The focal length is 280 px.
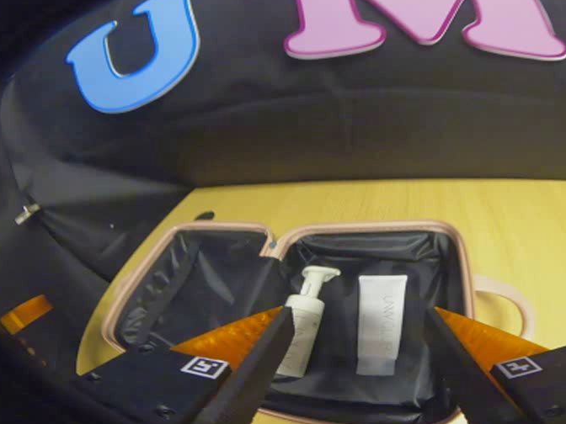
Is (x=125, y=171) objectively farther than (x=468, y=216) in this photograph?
Yes

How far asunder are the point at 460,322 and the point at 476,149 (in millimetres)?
360

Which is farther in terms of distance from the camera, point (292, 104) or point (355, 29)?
point (292, 104)

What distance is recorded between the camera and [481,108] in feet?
0.89

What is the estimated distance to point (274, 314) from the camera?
148 millimetres

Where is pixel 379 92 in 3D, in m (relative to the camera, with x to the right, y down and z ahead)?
(0.118, -0.183, 0.307)

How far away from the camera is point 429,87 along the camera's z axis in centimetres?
27.5

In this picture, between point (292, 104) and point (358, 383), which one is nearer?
point (358, 383)

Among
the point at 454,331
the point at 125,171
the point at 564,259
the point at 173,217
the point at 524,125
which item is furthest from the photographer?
the point at 173,217

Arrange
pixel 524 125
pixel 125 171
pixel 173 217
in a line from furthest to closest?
pixel 173 217
pixel 125 171
pixel 524 125

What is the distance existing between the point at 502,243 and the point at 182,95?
22.11 inches

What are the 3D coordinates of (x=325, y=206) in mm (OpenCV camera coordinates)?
(74, -11, 466)

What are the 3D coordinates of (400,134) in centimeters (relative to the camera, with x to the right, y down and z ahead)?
(16.9, -13.5, 35.6)

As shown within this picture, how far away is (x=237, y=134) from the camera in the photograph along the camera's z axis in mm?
437

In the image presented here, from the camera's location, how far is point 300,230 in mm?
351

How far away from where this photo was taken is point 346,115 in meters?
0.35

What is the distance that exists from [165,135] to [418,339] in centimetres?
55.4

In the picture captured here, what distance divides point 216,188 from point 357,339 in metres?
0.51

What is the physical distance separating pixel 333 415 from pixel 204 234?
0.34 metres

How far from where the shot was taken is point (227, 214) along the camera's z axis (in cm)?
55.7

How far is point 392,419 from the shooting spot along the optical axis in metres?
0.16

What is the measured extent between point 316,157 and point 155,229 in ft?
1.49

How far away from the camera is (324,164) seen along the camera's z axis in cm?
45.2
